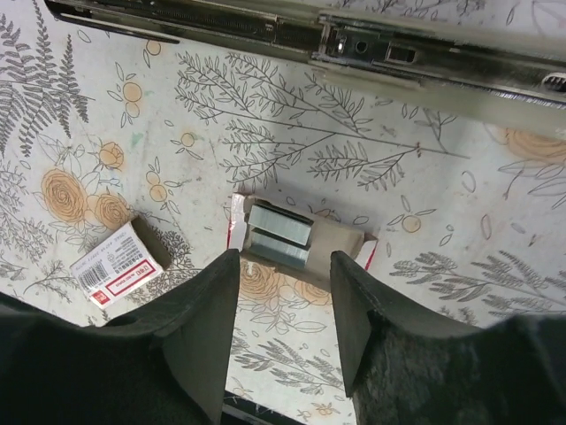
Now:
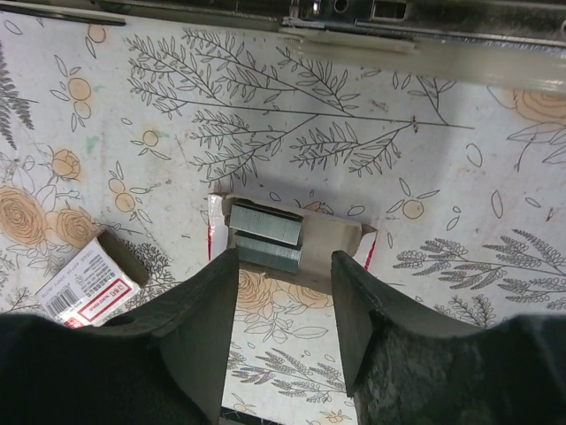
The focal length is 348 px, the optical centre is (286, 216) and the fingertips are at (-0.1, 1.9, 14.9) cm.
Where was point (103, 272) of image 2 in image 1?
[133, 252]
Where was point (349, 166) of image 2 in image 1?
[358, 181]
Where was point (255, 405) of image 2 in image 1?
[252, 390]
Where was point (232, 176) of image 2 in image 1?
[255, 179]
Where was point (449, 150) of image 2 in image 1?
[447, 174]
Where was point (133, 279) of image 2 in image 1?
[157, 261]
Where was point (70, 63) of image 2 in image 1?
[127, 69]
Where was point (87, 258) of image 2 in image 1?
[119, 239]
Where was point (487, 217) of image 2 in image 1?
[477, 238]
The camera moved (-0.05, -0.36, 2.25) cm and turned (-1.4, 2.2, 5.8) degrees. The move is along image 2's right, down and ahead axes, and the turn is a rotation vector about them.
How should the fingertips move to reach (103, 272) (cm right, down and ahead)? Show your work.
In image 1: (133, 252)
Lens distortion: small
Corrected for the turn = (133, 252) rotated by (1.4, -2.2, -5.8) degrees = (121, 260)
Disparity in x = 121 - 103 = 18 px
Pixels from centre = 121 - 286 = -165 px
Depth = (focal length * move right - pixels from centre * move ahead) / disparity = (348 * (-0.05) - (-165) * 2.25) / 18 = (-17.4 - (-371.25)) / 18 = 353.85 / 18 = 19.7 cm
Right of the camera = (x - centre x) * depth / focal length = (103 - 286) * 19.7 / 348 = -10.4 cm
Down from the camera = (y - centre y) * depth / focal length = (272 - 216) * 19.7 / 348 = 3.2 cm
Offset = (right, down, depth) - fingertips = (-10.4, 3.2, 19.7) - (-0.1, 1.9, 14.9) = (-10.3, 1.3, 4.8) cm
If I closed now, would that point be between the fingertips? no
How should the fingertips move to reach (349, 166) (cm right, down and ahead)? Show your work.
In image 1: (358, 181)
Lens distortion: small
Corrected for the turn = (358, 181) rotated by (1.4, -2.2, -5.8) degrees = (340, 166)
Disparity in x = 340 - 349 = -9 px, too small to triangulate
Depth by eye ≈ 15.7 cm
Right of the camera = (x - centre x) * depth / focal length = (349 - 286) * 15.7 / 348 = 2.8 cm
Down from the camera = (y - centre y) * depth / focal length = (166 - 216) * 15.7 / 348 = -2.3 cm
Offset = (right, down, depth) - fingertips = (2.8, -2.3, 15.7) - (-0.1, 1.9, 14.9) = (2.9, -4.2, 0.8) cm
If I closed now, would that point be between the fingertips? no
